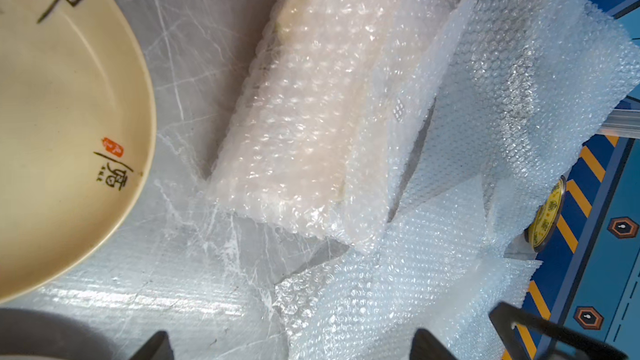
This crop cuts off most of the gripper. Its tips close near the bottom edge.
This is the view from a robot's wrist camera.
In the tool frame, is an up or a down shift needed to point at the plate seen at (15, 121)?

Up

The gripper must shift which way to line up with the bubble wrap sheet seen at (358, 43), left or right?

Right

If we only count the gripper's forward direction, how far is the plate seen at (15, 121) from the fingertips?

6.3 centimeters

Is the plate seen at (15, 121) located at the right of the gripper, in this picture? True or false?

False

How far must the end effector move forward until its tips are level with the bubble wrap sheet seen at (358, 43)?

12.8 centimeters

